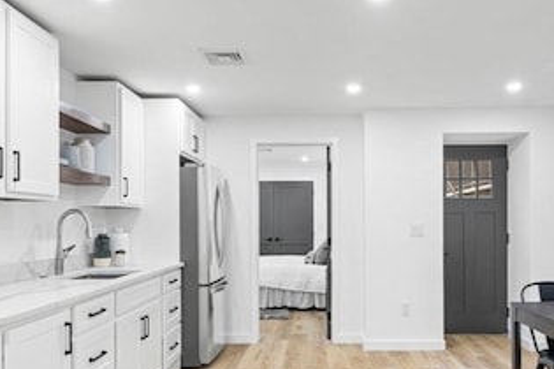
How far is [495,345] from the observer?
4936mm

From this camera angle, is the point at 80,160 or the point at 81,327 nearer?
the point at 81,327

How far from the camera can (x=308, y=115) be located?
17.7ft

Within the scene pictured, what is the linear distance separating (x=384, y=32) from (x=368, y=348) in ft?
10.1

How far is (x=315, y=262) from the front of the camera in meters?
7.25

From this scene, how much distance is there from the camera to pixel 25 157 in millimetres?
2766

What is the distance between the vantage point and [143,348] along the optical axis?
349 cm

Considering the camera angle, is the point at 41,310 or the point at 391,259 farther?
the point at 391,259

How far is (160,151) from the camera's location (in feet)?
15.0

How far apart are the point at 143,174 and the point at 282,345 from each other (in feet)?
7.20

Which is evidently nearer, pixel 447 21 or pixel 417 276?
pixel 447 21

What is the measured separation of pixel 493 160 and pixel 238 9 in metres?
3.90

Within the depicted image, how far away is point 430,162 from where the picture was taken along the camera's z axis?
5006mm

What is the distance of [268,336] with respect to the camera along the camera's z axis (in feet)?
18.1

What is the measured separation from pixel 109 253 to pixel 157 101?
1.42 meters

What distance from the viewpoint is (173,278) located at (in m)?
4.24

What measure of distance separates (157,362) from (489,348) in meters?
3.22

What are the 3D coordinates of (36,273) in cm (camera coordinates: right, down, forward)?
(-154, 59, 335)

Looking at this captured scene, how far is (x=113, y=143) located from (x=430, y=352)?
3.43 m

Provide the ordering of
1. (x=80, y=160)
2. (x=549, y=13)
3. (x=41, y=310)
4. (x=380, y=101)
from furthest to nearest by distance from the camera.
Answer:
(x=380, y=101) > (x=80, y=160) > (x=549, y=13) > (x=41, y=310)

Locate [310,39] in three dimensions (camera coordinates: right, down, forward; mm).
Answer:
(221, -885, 3234)

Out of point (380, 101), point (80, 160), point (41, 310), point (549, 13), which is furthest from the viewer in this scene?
point (380, 101)

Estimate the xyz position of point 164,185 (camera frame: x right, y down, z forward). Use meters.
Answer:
(-0.97, 0.03, 4.57)
